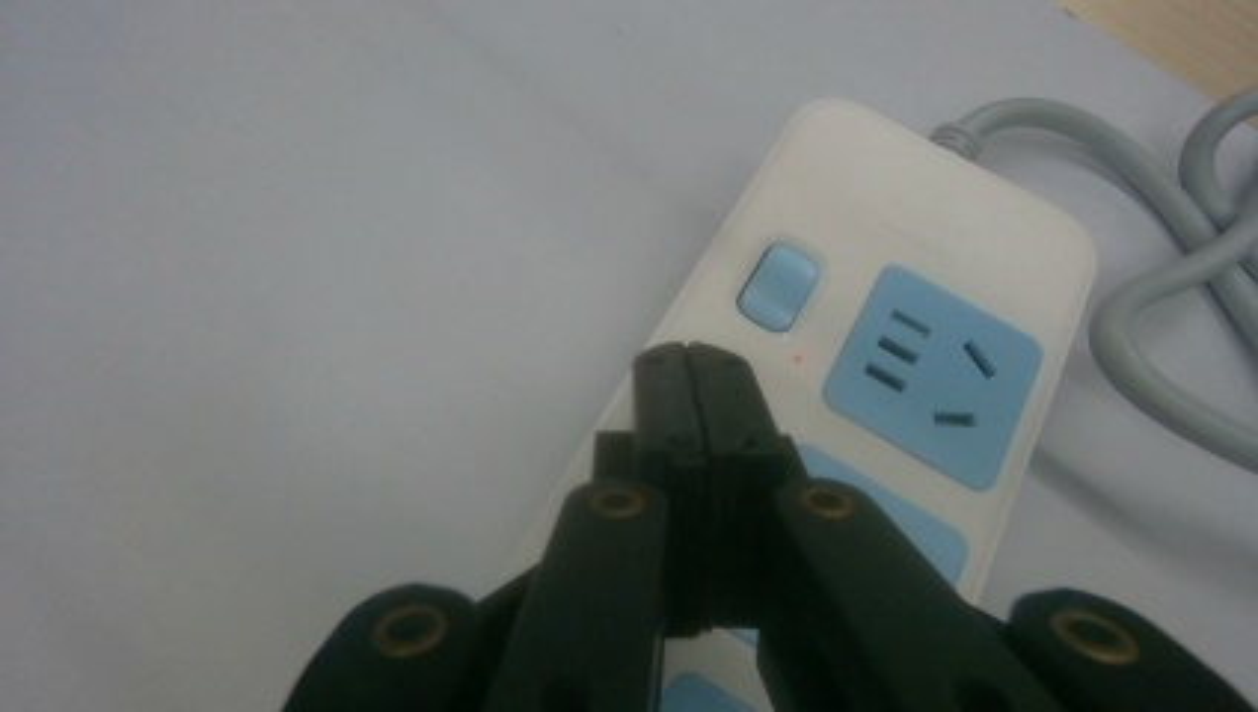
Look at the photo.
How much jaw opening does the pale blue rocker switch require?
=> 1.1 cm
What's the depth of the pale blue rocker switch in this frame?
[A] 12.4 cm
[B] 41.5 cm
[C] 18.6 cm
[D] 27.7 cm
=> [A]
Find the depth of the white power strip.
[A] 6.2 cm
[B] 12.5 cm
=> [B]
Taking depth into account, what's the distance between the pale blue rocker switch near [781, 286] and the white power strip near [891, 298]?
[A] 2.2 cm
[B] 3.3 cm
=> [A]
